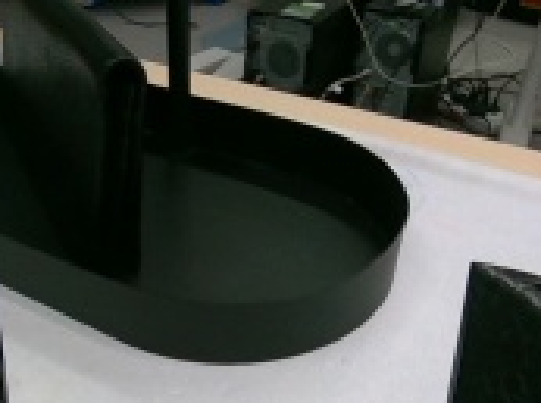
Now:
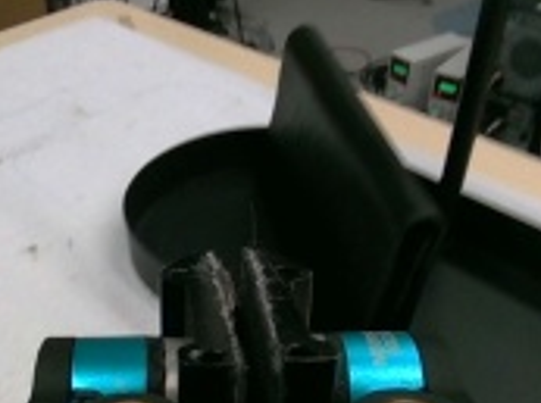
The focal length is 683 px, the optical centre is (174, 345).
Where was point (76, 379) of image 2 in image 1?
moved
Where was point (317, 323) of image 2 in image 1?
[65, 228]
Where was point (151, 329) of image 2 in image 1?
out of view
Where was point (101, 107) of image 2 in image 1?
out of view
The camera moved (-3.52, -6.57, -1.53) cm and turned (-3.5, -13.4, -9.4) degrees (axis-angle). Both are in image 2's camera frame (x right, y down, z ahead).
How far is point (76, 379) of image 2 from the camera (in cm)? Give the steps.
Match in image 1: it moved, so can't triangulate
Depth by eye ≈ 8.7 cm
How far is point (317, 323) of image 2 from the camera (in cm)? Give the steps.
Match in image 1: (65, 228)
Lens distortion: small
Corrected for the turn = (65, 228) rotated by (3.5, 13.4, 9.4) degrees = (249, 182)
Disparity in y = 182 - 323 = -141 px
Pixels from centre = 182 - 345 = -163 px
Depth = (focal length * move down - pixels from centre * move ahead) / disparity = (683 * (-6.57) - (-163) * (-1.53)) / (-141) = (-4487.31 - 249.39) / (-141) = -4736.7 / (-141) = 33.6 cm
